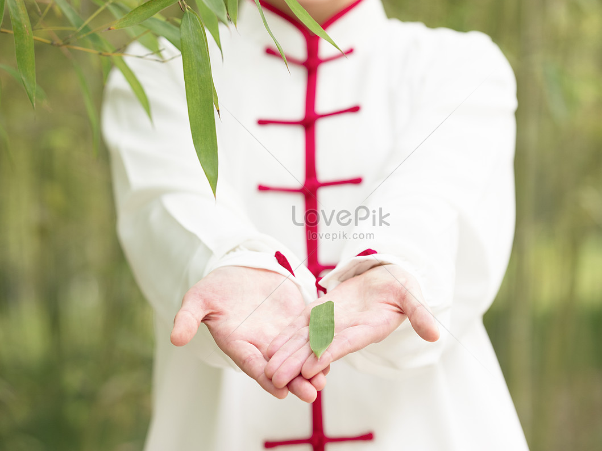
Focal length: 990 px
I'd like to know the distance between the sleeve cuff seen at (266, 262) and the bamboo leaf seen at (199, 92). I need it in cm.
16.8 centimeters
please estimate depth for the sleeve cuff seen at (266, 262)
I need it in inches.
33.4 inches
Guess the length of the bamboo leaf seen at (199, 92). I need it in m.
0.145 meters
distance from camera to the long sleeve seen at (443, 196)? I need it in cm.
88.7 centimeters
